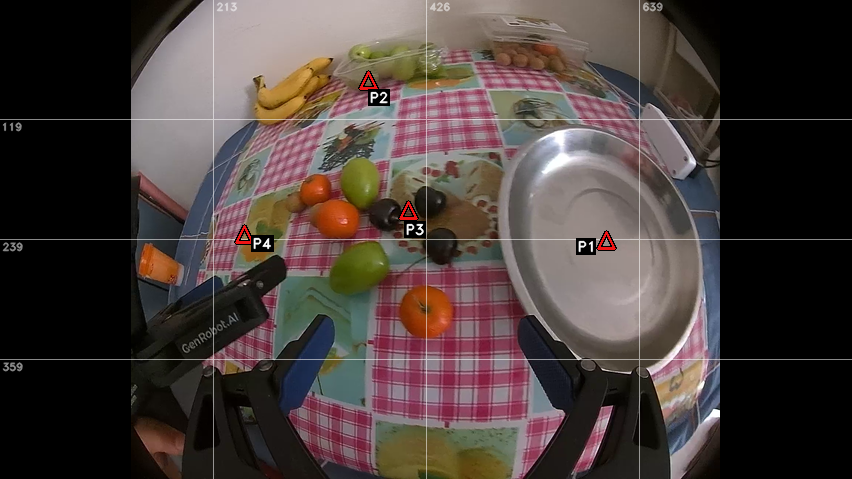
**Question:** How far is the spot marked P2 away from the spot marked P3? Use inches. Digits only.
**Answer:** 10.4

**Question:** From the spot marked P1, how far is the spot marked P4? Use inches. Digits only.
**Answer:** 17.4

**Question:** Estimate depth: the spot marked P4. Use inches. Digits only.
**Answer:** 10.2

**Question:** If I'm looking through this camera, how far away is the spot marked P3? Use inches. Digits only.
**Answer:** 8.1

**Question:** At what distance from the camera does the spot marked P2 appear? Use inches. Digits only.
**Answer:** 11.0

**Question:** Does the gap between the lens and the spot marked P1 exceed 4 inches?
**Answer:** Yep.

